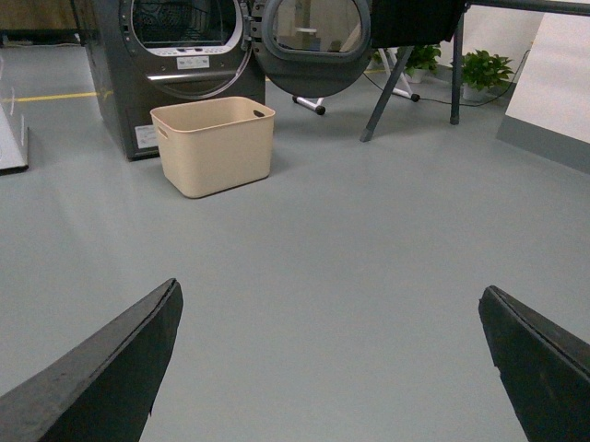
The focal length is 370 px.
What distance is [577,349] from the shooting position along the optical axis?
7.5 centimetres

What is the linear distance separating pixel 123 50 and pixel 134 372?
1342mm

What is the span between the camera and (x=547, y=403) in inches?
3.06

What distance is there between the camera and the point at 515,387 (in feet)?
0.279

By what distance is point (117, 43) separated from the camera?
1150mm

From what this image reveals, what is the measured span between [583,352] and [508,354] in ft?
0.055

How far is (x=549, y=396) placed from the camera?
7.7 cm

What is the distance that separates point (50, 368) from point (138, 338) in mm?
16

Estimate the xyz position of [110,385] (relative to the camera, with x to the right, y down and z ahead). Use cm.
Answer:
(-3.5, 3.0, 6.9)

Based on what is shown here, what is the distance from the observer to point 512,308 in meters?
0.088

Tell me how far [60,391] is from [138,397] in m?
0.022

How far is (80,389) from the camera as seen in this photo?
0.062 metres

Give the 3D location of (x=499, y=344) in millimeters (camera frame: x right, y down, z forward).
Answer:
(51, 29, 90)

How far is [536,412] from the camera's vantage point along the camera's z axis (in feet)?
0.262

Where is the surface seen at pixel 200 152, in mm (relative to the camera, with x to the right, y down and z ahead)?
(-287, -226, 1122)

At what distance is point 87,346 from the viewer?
0.237 ft
